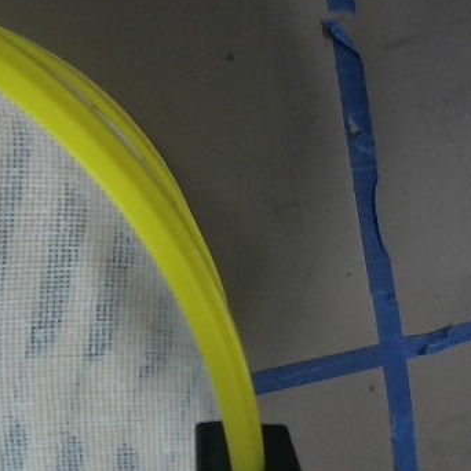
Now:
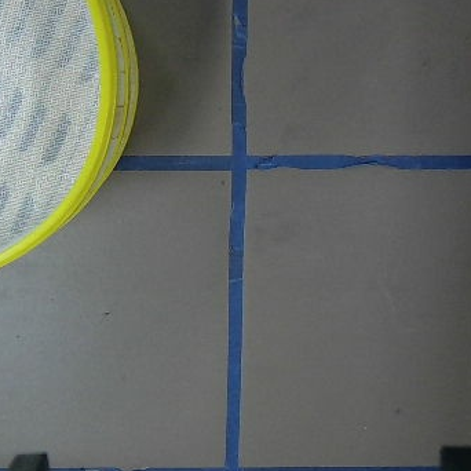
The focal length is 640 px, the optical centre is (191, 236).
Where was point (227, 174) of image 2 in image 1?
[377, 373]
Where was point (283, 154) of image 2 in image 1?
[461, 323]
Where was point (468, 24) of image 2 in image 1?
out of view
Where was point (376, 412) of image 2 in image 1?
out of view
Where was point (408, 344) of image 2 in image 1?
out of view
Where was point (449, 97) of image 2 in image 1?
out of view
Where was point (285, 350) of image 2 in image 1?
out of view
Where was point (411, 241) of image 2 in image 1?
out of view
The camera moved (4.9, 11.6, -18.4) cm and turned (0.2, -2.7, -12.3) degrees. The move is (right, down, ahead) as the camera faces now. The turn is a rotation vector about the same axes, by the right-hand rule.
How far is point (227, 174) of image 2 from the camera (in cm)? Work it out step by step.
Match in image 1: (377, 373)
Lens distortion: small
With the camera's turn undone = (377, 373) rotated by (-0.2, 2.7, 12.3) degrees = (376, 418)
Shift in y = 418 - 174 = 244 px
Pixels from centre = 418 - 236 = 182 px
Depth = (focal length * move down - pixels from centre * move ahead) / shift = (640 * 11.6 - 182 * (-18.4)) / 244 = (7424 - (-3348.8)) / 244 = 10772.8 / 244 = 44.2 cm
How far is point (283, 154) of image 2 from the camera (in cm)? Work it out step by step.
Match in image 1: (461, 323)
Lens distortion: small
With the camera's turn undone = (461, 323) rotated by (-0.2, 2.7, 12.3) degrees = (471, 387)
Shift in y = 387 - 154 = 233 px
Pixels from centre = 387 - 236 = 151 px
Depth = (focal length * move down - pixels from centre * move ahead) / shift = (640 * 11.6 - 151 * (-18.4)) / 233 = (7424 - (-2778.4)) / 233 = 10202.4 / 233 = 43.8 cm
